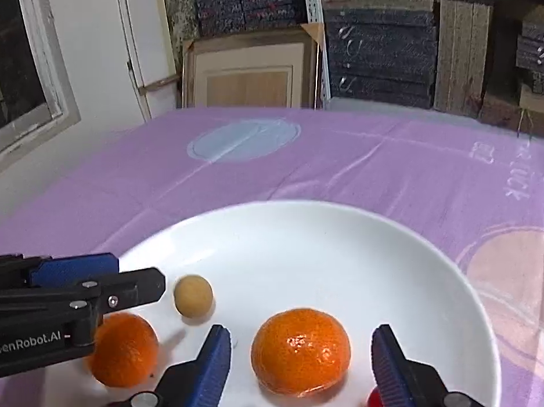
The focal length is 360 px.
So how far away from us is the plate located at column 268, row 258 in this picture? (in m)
The plate located at column 268, row 258 sits about 0.262 m away.
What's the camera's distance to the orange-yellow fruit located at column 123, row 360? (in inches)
It's about 6.7 in away.
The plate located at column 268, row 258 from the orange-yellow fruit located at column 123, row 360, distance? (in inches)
I get 5.1 in.
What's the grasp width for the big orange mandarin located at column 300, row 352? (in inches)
Probably around 1.8 in.
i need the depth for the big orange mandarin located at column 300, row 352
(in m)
Approximately 0.153 m.
